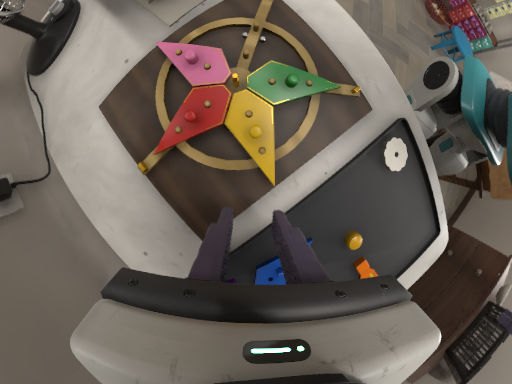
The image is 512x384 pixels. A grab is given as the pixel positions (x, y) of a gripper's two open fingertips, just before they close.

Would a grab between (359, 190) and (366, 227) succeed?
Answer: No

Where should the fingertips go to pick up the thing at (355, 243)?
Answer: [[341, 249], [361, 227]]

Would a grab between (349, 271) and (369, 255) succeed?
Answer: Yes

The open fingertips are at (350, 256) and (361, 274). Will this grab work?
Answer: Yes

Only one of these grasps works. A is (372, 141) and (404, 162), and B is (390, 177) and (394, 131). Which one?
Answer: B

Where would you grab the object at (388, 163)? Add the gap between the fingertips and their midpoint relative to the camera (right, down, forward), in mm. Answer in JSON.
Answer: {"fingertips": [[390, 176], [393, 131]], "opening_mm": 77, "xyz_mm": [231, -64, 276]}

